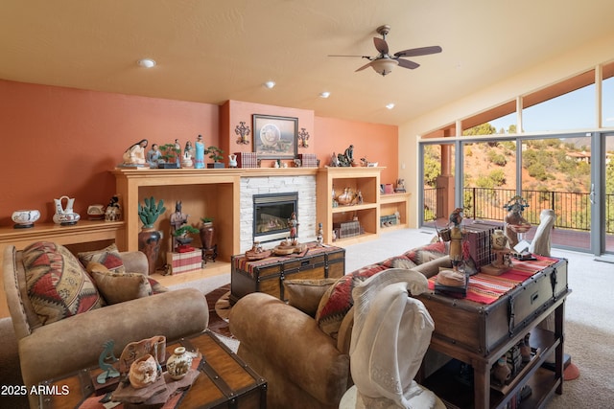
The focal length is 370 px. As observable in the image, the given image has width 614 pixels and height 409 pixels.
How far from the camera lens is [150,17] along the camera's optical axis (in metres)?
3.40

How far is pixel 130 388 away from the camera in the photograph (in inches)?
53.9

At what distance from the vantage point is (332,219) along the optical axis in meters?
7.24

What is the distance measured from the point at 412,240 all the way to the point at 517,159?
2.43m

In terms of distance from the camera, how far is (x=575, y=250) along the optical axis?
20.0ft

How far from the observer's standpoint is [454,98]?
728cm

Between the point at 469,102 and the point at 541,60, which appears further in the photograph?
the point at 469,102

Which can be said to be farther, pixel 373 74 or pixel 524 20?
pixel 373 74

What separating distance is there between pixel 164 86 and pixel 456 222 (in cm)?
424

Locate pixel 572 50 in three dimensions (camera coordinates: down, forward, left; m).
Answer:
(-2.46, 5.83, -4.23)

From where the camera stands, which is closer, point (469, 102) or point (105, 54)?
point (105, 54)

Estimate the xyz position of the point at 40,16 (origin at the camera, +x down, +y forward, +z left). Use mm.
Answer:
(-1622, 3154, 2296)

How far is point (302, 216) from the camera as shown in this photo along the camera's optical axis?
6578mm

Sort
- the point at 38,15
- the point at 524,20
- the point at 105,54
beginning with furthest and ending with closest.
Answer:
1. the point at 524,20
2. the point at 105,54
3. the point at 38,15

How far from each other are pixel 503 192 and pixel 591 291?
3.53 meters

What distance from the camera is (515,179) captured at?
6.89 m

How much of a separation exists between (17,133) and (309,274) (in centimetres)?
363

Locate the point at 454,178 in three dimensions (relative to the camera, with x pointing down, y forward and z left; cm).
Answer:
(-56, 791, -318)

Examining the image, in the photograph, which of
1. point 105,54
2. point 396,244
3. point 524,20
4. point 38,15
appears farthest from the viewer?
point 396,244

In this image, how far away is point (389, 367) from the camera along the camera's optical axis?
1066 mm

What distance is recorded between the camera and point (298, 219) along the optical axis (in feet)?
21.4

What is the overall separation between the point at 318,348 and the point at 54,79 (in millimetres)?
4371

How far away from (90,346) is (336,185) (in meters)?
5.99
